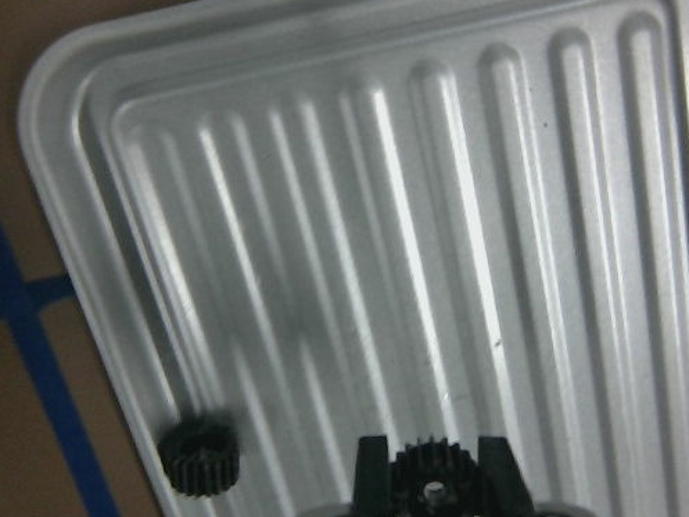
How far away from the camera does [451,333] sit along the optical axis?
0.671ft

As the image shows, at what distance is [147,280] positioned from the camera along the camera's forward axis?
0.650 ft

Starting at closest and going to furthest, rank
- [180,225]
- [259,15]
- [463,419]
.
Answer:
[259,15] < [180,225] < [463,419]

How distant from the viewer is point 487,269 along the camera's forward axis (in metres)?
0.198

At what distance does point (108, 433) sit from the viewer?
0.216m

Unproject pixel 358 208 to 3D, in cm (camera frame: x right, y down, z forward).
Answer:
(0.4, -1.5, 19.2)

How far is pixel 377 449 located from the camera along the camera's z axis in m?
0.150

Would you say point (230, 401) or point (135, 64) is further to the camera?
point (230, 401)

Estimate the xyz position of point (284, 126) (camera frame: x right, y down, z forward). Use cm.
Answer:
(-1.7, -3.8, 18.5)

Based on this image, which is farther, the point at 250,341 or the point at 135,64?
the point at 250,341

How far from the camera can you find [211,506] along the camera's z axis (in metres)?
0.222

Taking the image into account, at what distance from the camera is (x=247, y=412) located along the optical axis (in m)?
0.212

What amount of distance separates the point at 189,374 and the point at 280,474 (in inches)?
1.84

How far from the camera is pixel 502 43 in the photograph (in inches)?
7.01

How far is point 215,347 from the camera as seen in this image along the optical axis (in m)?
0.205

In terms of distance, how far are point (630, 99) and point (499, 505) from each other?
0.405ft

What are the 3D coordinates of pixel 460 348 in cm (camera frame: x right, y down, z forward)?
(3.7, 2.9, 20.6)

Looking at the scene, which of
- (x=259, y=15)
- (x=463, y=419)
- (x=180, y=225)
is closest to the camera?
(x=259, y=15)

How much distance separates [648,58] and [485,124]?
5.0 centimetres

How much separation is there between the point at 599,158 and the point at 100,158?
145 mm

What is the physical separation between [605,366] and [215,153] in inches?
5.55

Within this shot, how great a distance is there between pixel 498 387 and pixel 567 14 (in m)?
0.117

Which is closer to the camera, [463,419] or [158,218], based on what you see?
[158,218]
